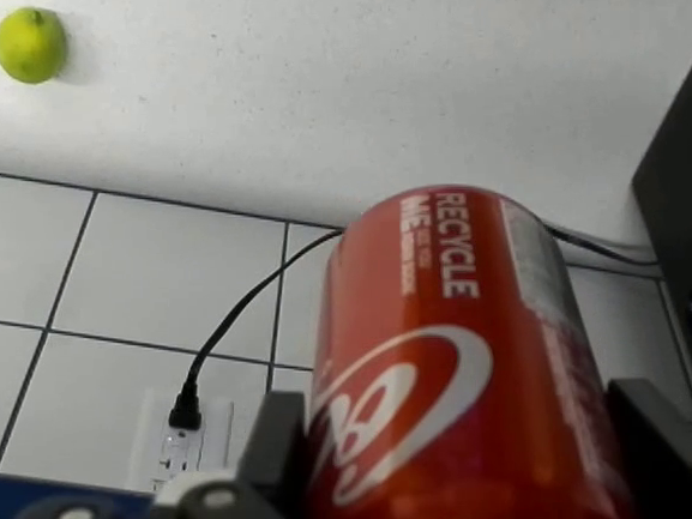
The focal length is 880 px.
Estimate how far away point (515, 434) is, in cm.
13.2
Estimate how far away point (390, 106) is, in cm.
81.9
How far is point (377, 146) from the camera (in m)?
0.85
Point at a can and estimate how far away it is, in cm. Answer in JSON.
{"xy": [468, 492], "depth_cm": 12.5}
